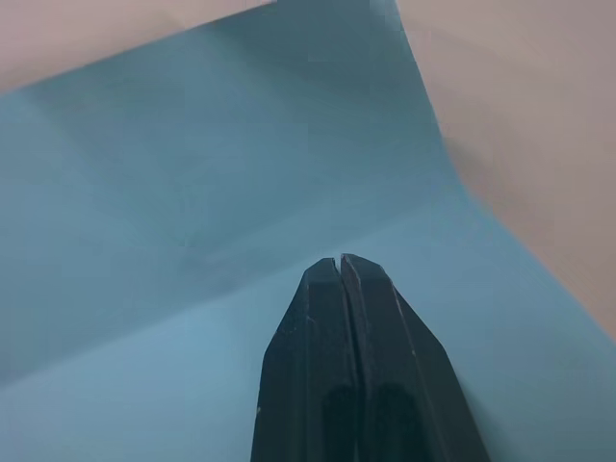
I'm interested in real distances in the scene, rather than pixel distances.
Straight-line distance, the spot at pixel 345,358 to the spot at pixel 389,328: 0.4 inches.
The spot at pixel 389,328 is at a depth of 2.6 inches.
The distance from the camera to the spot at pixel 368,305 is 2.7 inches.
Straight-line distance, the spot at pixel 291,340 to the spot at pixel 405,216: 2.7 inches.
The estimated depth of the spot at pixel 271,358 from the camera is 2.5 inches.
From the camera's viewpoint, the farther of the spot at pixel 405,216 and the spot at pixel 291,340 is the spot at pixel 405,216.
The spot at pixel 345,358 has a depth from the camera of 2.4 inches.
